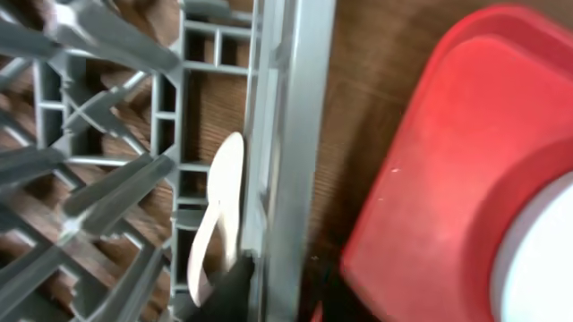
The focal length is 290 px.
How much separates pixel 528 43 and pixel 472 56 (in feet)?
0.121

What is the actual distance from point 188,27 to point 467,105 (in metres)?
0.179

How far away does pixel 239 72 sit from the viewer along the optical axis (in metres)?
0.160

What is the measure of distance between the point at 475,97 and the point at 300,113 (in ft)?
0.598

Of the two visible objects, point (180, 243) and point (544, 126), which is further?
point (544, 126)

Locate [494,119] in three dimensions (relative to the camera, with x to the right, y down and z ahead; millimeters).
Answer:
(142, -29, 196)

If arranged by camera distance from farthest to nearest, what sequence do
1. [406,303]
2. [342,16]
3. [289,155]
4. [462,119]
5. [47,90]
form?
1. [406,303]
2. [462,119]
3. [342,16]
4. [47,90]
5. [289,155]

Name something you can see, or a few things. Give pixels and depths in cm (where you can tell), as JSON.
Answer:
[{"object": "dishwasher rack", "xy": [296, 106], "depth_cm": 6.0}, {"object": "white utensil", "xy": [224, 193], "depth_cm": 12.5}, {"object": "plate", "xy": [547, 259]}]

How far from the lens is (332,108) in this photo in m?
0.178

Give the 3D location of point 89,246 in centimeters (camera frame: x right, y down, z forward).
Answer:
(-11.5, 4.9, 16.8)

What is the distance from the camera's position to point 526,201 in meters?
0.214

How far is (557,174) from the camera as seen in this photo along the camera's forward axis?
8.40 inches

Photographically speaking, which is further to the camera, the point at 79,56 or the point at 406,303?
the point at 406,303

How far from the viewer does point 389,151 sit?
0.615 feet

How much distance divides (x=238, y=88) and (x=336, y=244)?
0.118 meters

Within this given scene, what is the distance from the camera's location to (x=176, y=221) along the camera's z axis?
0.516 feet

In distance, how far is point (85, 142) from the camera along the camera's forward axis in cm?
15.5

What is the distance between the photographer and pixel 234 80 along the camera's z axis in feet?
0.541
